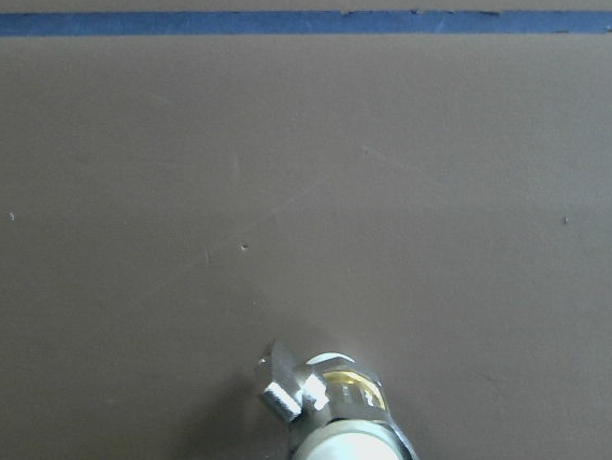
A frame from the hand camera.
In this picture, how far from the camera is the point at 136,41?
Around 21.8 centimeters

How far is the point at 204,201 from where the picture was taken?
Around 22.2 centimeters

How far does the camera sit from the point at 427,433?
Around 22.9 centimeters

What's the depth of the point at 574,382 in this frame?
Around 23.0 centimeters

